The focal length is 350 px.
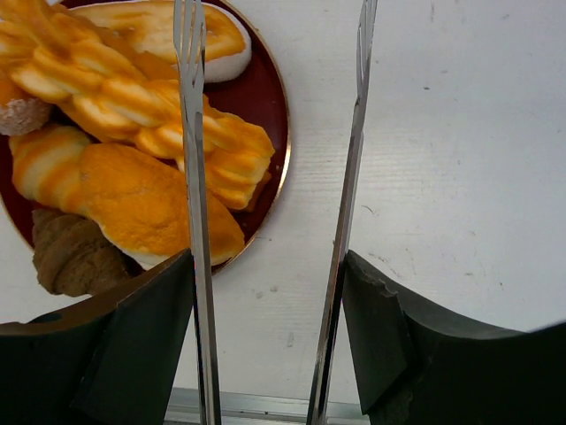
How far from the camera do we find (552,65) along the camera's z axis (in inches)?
11.93

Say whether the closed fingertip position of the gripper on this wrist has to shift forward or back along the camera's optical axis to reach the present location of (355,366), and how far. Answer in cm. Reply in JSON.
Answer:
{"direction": "back", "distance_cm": 2.7}

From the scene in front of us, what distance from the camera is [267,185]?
324 mm

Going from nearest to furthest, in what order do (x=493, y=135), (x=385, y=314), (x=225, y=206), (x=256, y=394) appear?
(x=385, y=314)
(x=225, y=206)
(x=493, y=135)
(x=256, y=394)

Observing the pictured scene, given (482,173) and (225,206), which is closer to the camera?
(225,206)

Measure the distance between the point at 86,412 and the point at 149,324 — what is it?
2.8 cm

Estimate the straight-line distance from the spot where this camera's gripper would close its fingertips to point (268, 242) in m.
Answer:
0.188

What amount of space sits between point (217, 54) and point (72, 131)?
15.8 centimetres

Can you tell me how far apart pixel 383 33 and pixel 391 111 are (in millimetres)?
73

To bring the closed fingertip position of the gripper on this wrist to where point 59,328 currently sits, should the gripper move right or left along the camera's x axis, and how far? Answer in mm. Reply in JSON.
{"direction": "left", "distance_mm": 36}

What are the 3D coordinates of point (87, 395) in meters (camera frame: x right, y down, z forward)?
(-0.039, 0.035, 0.068)

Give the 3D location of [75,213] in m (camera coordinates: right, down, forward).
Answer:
(-0.194, -0.004, 0.321)

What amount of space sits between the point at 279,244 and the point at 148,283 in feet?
0.780

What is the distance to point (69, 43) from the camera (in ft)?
0.807

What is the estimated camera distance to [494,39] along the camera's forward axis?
0.308 meters

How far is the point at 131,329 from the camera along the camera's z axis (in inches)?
3.37

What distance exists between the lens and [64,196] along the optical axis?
1.030ft

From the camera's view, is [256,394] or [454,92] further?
[256,394]

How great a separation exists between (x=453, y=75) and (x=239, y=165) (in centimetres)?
21.4

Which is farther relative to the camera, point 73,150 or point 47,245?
point 73,150

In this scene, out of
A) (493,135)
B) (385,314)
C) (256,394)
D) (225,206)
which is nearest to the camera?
(385,314)

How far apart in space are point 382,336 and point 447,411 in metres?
0.028

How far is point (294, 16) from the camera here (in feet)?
1.080

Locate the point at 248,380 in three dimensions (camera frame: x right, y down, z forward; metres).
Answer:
(-0.034, 0.162, 0.343)

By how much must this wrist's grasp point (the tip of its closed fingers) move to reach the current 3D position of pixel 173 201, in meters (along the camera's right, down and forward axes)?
(-0.074, -0.028, 0.104)

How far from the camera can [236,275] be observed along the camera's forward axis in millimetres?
342

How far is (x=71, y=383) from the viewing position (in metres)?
0.063
